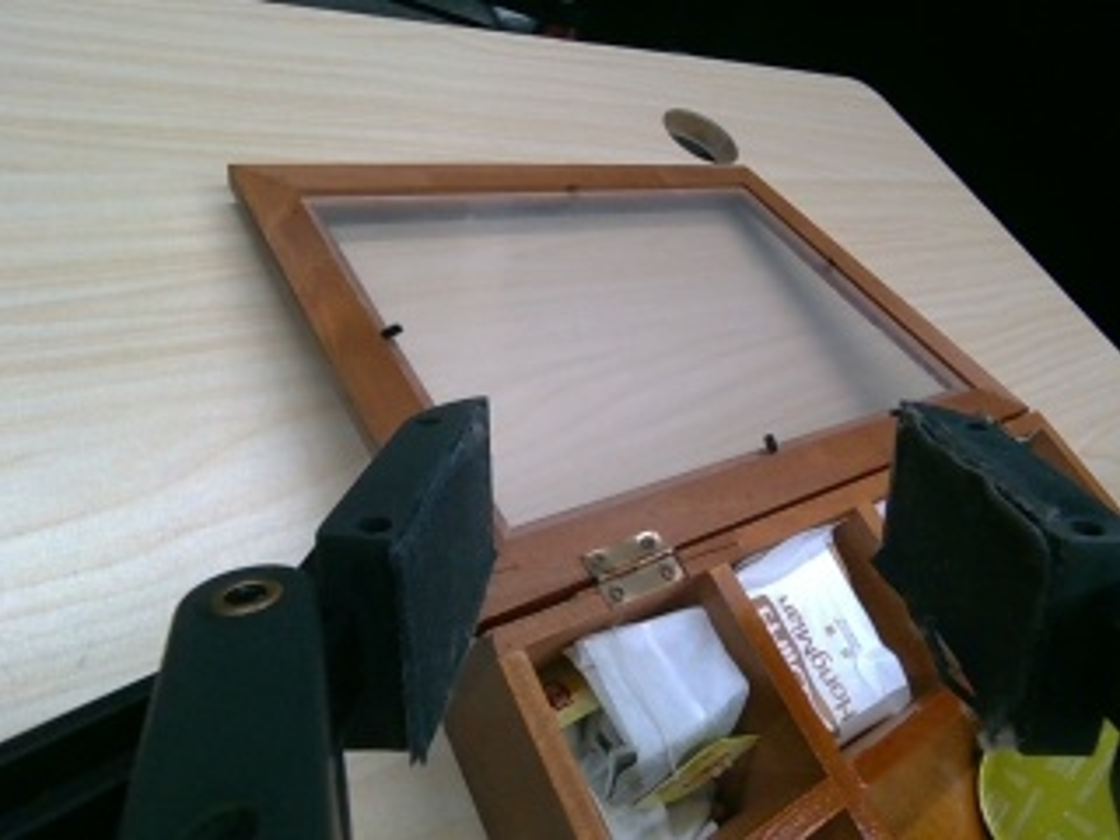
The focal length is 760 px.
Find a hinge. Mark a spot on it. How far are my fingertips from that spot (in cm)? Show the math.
Where the fingertips would meet: pixel (694, 470), depth ≈ 11.4 cm
Hinge: pixel (631, 568), depth ≈ 18.9 cm
Ahead = object depth − fingertip depth = 18.9 − 11.4 = 7.5 cm
Right of the fingertips ≈ -0.9 cm
Down from the fingertips ≈ 2.9 cm
Distance = √(ahead² + right² + down²) = √(7.5² + (-0.9)² + 2.9²) = 8.1 cm
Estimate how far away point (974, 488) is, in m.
0.083
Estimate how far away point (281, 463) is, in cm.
21.9
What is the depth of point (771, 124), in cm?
49.7
